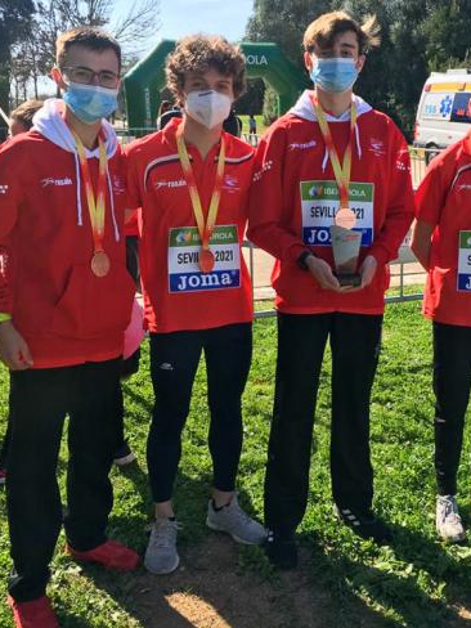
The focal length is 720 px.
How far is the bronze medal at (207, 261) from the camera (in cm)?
297.7
